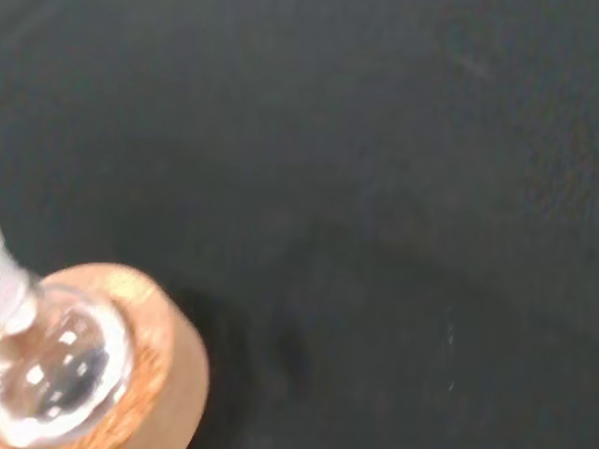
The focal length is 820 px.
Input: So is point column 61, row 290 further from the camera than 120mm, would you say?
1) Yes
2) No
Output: 1)
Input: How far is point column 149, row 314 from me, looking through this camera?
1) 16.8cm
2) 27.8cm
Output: 2)
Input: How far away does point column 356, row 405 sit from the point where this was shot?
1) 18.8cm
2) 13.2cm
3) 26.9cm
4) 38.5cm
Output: 3)
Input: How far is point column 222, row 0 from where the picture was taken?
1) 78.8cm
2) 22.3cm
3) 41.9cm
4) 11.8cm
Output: 3)
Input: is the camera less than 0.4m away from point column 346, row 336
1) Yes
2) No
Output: 1)
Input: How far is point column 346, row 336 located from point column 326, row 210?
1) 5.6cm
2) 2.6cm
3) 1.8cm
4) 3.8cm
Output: 1)
